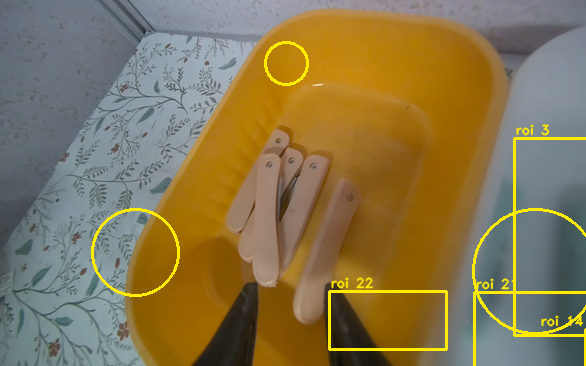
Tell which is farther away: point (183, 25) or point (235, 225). point (183, 25)
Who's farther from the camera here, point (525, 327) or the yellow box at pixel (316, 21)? the yellow box at pixel (316, 21)
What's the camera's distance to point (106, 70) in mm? 387 mm
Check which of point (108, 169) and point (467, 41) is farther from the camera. point (108, 169)
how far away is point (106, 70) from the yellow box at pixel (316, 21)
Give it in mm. 437 mm
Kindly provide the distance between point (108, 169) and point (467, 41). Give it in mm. 388 mm
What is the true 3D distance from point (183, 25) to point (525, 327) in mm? 515 mm
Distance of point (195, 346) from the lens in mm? 131 mm
